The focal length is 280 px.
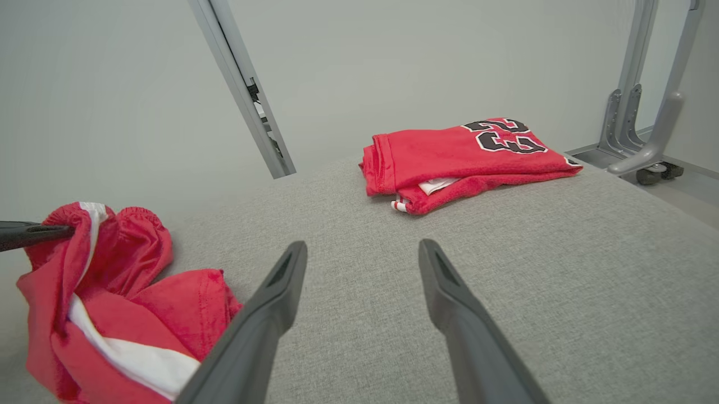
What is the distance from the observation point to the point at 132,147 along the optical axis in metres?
0.662

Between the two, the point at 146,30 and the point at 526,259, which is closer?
the point at 526,259

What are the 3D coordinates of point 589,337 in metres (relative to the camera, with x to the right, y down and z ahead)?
(0.137, 0.067, 0.159)

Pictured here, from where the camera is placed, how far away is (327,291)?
227mm

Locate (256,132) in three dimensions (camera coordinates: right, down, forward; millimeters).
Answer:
(-260, -233, 704)

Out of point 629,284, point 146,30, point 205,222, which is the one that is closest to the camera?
point 629,284

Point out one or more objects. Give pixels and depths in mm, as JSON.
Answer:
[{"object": "garment", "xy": [113, 303], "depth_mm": 207}, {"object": "jersey", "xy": [460, 154], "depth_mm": 313}]

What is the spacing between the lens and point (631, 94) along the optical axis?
30.23 inches

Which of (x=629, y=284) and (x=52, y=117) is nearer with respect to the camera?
(x=629, y=284)

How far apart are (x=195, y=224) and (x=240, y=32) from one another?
469mm

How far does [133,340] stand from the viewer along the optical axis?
0.606ft

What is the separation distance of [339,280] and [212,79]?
63.0cm

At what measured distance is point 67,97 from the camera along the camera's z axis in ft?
1.913

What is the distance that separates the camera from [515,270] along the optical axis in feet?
0.672

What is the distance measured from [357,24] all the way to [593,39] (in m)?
0.632

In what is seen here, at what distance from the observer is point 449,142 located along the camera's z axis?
0.334 m

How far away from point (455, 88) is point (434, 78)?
0.067m

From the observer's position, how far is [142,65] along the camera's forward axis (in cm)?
58.5
